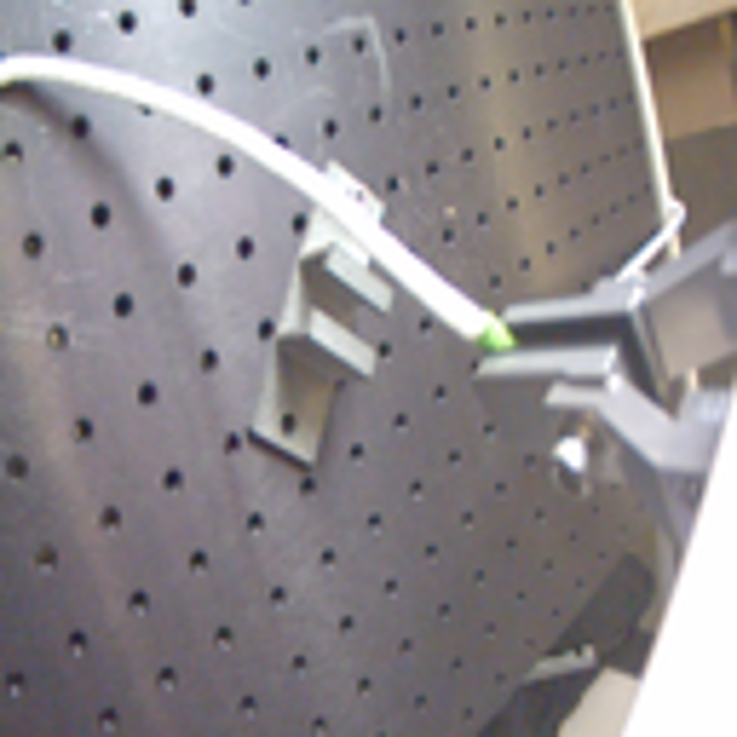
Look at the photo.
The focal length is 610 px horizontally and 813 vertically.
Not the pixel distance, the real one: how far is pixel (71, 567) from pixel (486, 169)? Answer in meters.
0.233
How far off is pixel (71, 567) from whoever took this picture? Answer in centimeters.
18.5
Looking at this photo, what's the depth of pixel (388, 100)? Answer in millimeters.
263
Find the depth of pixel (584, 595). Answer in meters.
0.348
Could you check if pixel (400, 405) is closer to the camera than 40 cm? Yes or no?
yes
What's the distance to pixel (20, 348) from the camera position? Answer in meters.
0.176
